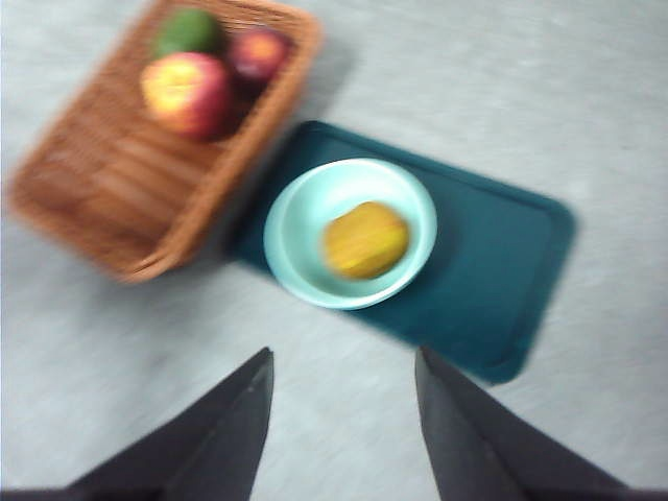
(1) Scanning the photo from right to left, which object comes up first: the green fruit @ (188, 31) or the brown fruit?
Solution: The brown fruit.
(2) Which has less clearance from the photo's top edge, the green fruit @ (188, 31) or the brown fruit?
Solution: The green fruit.
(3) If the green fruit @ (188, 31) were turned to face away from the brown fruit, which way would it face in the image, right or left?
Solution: Left.
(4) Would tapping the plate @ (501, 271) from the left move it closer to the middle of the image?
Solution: No.
